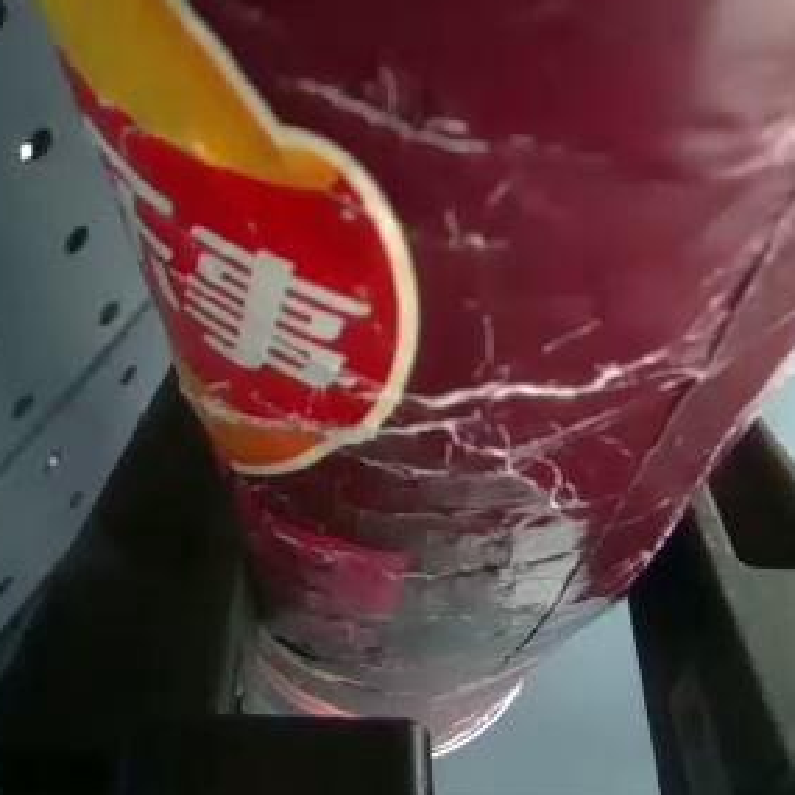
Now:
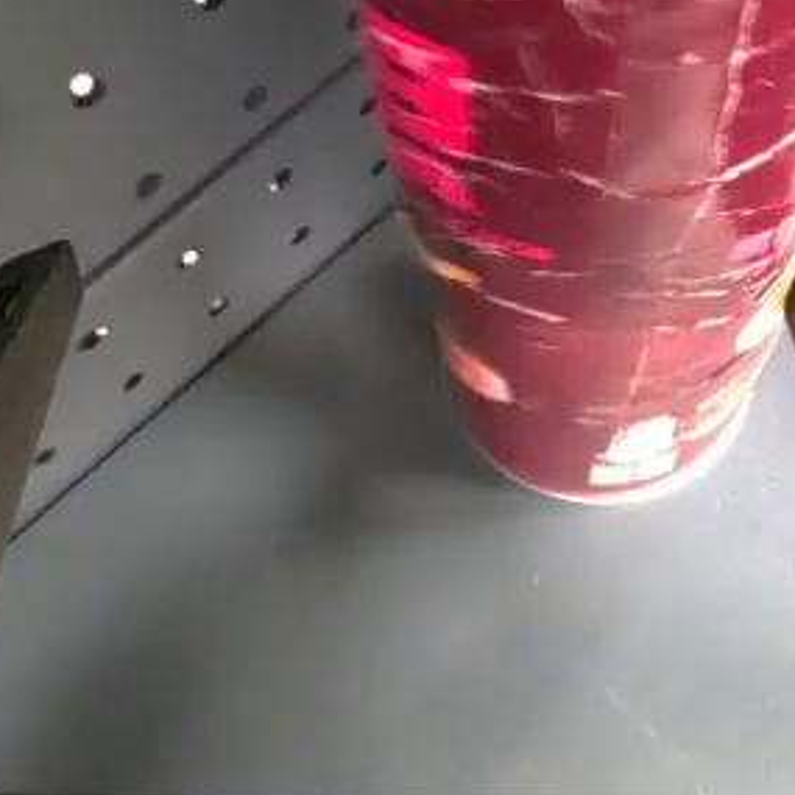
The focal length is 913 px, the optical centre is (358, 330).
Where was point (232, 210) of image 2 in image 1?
[84, 416]
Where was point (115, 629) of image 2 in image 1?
out of view
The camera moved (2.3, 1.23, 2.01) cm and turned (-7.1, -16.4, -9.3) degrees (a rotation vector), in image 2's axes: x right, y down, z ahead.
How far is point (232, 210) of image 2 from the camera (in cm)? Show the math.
Match in image 1: (84, 416)
Lens distortion: small
With the camera's turn undone = (84, 416) rotated by (7.1, 16.4, 9.3) degrees = (352, 278)
Disparity in x = 352 - 232 = 120 px
Pixels from centre = 352 - 358 = -6 px
Depth = (focal length * move right - pixels from centre * move ahead) / disparity = (913 * 2.3 - (-6) * 2.01) / 120 = (2099.9 - (-12.06)) / 120 = 2111.96 / 120 = 17.6 cm
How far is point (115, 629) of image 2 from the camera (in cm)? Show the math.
Match in image 1: out of view, so can't triangulate
Depth by eye: about 19.4 cm
